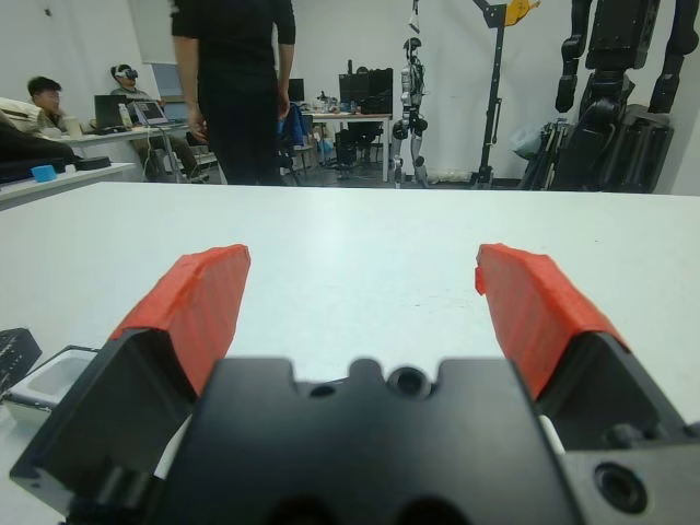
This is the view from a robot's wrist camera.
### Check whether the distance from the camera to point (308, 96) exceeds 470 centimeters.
No

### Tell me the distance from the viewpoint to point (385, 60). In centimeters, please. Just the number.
294

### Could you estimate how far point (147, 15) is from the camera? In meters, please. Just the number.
2.94

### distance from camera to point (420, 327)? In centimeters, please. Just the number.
26

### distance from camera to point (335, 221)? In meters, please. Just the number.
0.52

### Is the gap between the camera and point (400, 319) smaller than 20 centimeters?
No

